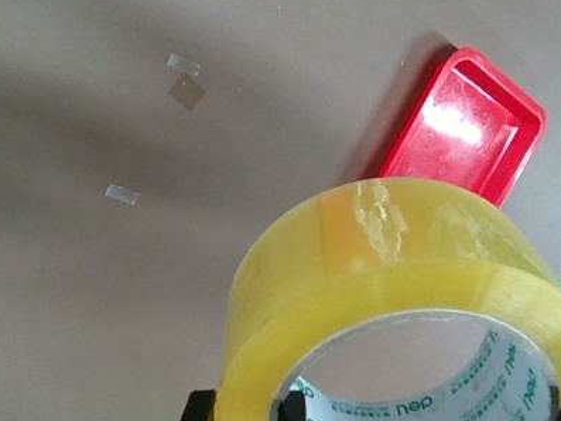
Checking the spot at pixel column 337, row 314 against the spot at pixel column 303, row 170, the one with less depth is the spot at pixel column 337, row 314.
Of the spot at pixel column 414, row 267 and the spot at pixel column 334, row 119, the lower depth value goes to the spot at pixel column 414, row 267.
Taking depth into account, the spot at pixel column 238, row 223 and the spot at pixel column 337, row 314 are 48.6 centimeters apart.
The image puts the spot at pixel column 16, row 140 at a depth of 44.4 centimeters.
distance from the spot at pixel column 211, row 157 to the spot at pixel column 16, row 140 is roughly 18.1 centimeters
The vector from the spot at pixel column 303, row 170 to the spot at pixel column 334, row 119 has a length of 6.7 centimeters.
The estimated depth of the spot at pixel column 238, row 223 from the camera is 61.1 centimeters.
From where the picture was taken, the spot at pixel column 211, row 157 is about 55.3 centimeters away.
